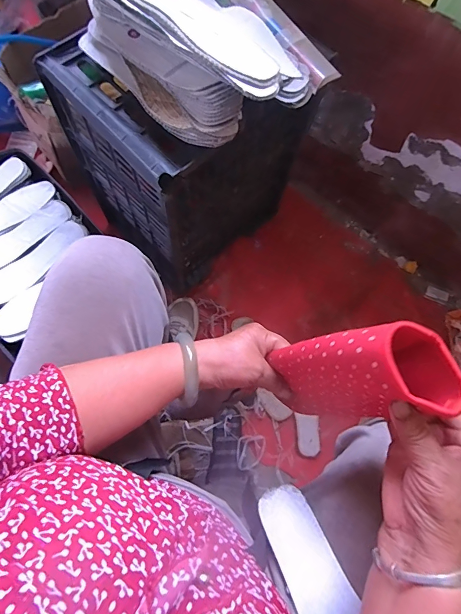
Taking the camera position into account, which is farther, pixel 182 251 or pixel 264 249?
pixel 264 249

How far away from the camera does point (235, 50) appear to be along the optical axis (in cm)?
37.9

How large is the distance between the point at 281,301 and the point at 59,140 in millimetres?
611

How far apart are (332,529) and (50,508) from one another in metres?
0.281

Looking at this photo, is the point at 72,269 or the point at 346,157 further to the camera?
the point at 346,157

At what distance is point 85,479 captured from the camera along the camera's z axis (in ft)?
0.921

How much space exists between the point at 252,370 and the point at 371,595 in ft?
0.629

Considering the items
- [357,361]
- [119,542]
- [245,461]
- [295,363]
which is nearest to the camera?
[119,542]

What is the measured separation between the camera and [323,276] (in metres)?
0.901

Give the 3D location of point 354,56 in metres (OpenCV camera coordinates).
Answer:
(0.217, -0.442, 0.631)

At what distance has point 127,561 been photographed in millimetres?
243

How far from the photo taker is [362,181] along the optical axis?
33.38 inches

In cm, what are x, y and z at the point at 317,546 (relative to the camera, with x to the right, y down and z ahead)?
(8.4, 23.2, 39.7)

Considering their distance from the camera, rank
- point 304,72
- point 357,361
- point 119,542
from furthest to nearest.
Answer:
point 304,72
point 357,361
point 119,542

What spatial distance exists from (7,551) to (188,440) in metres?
0.591

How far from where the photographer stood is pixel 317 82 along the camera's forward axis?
479 millimetres

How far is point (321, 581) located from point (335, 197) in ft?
2.613

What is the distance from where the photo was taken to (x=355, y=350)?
293 millimetres

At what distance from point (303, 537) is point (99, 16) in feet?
2.082

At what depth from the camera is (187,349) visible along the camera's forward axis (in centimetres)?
38.8

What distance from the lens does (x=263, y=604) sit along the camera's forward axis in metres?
0.286

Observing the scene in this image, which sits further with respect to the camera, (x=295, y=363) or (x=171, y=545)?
(x=295, y=363)

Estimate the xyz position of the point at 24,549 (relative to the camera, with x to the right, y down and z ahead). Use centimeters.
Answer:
(-11.8, 13.7, 22.3)
